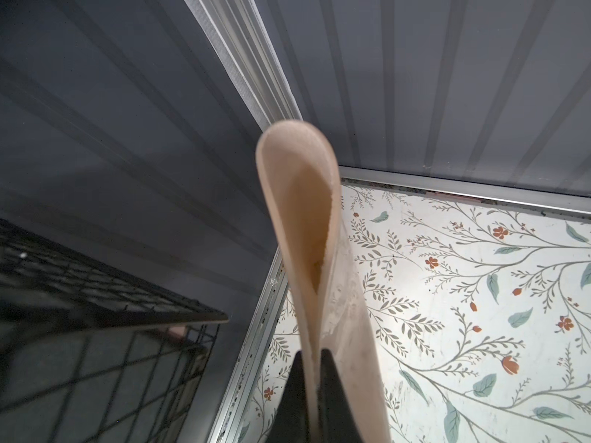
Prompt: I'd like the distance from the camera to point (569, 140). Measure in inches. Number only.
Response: 9.9

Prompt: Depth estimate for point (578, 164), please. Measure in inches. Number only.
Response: 10.6

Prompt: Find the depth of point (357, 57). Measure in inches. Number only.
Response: 10.4

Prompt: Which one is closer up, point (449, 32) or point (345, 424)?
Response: point (345, 424)

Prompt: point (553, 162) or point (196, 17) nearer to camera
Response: point (196, 17)

